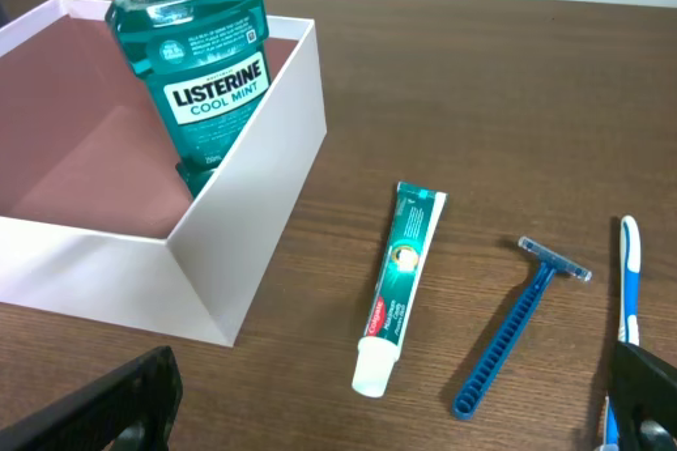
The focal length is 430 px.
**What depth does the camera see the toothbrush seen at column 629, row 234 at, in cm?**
26.7

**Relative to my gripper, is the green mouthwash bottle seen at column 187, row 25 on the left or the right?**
left

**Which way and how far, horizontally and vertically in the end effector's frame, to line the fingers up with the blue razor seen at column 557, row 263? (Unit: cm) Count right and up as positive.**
10.3, -6.0

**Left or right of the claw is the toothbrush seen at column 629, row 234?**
right

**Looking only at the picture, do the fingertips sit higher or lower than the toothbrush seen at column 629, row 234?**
lower

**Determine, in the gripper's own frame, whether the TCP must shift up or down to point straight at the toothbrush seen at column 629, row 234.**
down

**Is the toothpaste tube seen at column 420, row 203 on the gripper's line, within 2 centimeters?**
no

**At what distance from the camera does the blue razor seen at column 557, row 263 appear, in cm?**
25.2

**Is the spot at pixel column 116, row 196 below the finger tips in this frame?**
no

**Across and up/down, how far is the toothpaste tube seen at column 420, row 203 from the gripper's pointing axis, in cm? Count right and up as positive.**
2.3, -4.0

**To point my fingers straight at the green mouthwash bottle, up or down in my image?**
up

